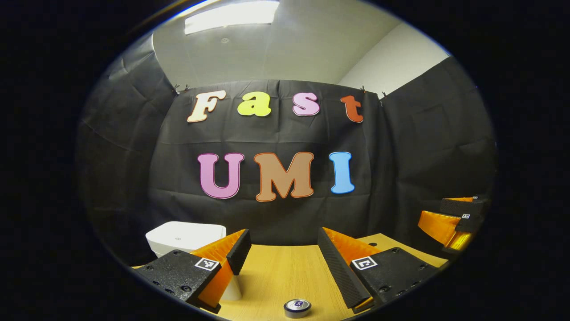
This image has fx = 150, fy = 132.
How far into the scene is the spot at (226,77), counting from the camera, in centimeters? About 174.1 cm from the camera.
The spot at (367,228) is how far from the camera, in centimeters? About 67.8 cm.
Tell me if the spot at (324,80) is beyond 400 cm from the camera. no
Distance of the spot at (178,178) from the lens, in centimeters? The camera is 71.2 cm from the spot at (178,178).
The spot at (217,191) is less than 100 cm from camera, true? yes
